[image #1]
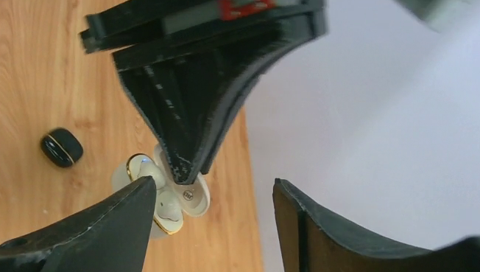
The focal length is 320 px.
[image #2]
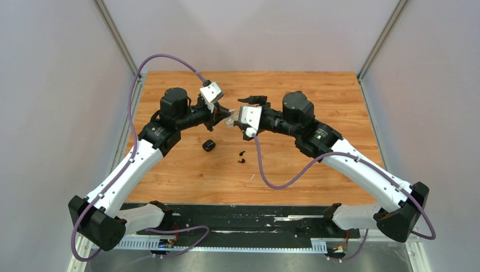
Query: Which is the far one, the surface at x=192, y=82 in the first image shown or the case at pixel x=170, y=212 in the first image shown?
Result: The case at pixel x=170, y=212 in the first image shown is more distant.
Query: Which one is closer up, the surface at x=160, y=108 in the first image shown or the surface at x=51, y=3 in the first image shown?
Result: The surface at x=160, y=108 in the first image shown is nearer the lens.
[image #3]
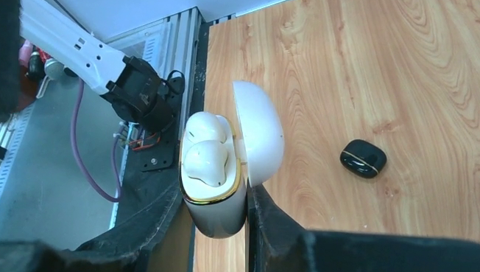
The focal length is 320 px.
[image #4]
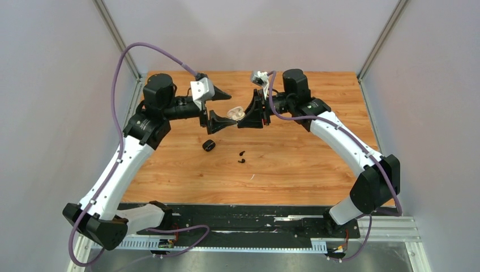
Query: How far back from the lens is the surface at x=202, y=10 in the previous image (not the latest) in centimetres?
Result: It's 75.8 centimetres away.
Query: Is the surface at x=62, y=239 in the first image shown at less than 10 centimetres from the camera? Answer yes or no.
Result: yes
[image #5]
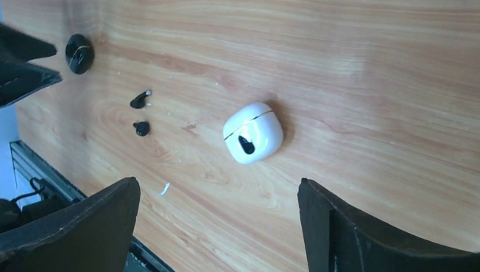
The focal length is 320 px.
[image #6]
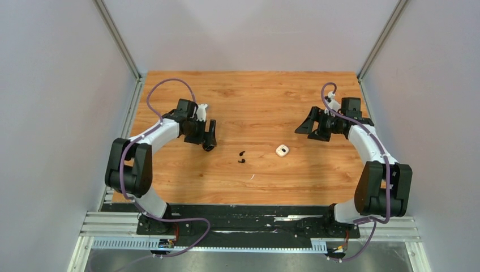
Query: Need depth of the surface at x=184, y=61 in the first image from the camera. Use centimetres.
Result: The camera is 15.2 centimetres from the surface at x=184, y=61 in the first image.
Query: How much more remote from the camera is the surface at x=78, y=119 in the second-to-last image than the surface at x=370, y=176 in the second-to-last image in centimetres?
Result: Roughly 28.3 centimetres.
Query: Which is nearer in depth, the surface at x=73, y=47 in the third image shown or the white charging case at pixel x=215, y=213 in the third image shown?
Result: The closer one is the white charging case at pixel x=215, y=213 in the third image shown.
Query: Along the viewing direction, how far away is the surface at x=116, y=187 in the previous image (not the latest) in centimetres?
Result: Close to 12.2 centimetres.
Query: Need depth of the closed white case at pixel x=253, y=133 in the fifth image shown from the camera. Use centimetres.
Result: I'd estimate 25.3 centimetres.
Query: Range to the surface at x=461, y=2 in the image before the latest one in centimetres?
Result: I'd say 17.8 centimetres.
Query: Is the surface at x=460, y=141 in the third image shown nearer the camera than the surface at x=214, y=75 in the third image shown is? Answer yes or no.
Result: yes
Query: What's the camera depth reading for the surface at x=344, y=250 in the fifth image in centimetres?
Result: 8.7 centimetres from the camera.
